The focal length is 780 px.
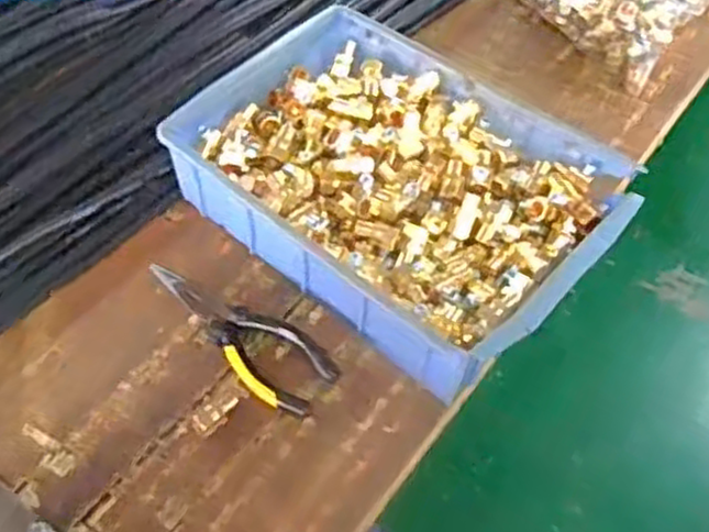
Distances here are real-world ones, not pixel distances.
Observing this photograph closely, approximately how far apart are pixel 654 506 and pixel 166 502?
1018 mm

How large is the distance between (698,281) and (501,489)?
551mm

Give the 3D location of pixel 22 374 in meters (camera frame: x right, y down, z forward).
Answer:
(-0.229, 0.075, 0.542)

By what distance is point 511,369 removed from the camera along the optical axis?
142.6 cm

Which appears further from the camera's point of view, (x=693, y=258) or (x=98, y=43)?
(x=693, y=258)

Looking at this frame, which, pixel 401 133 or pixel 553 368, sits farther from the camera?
pixel 553 368

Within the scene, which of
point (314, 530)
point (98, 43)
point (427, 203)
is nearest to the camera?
point (314, 530)

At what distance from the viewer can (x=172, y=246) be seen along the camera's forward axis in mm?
602

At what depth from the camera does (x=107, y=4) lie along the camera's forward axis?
0.738 m

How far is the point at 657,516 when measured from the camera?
127.4 centimetres

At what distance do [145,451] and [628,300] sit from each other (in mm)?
1149

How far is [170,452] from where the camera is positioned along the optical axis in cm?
51.6

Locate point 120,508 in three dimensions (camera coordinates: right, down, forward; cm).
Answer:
(-14.8, 15.3, 49.6)

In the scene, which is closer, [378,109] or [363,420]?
[363,420]

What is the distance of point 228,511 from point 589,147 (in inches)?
14.28

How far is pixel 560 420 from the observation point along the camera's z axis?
136.3 cm

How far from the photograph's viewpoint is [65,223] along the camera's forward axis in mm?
598

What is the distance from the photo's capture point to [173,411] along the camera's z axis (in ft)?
1.747

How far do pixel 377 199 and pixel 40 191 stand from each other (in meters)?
0.266

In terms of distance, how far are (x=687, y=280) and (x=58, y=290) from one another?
123.7 cm

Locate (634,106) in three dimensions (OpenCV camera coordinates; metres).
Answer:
(0.255, -0.145, 0.710)

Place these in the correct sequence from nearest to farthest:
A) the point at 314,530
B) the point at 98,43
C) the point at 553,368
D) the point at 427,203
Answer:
the point at 314,530 < the point at 427,203 < the point at 98,43 < the point at 553,368

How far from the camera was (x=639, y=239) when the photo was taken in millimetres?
1535
